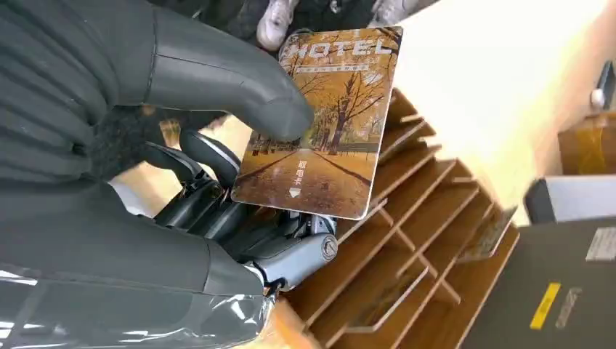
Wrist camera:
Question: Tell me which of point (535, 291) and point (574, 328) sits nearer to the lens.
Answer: Point (574, 328)

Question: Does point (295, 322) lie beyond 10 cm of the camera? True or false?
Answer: True

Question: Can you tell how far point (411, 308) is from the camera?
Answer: 22.5 cm

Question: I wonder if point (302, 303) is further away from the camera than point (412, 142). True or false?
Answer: False

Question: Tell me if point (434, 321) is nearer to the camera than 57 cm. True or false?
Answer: True

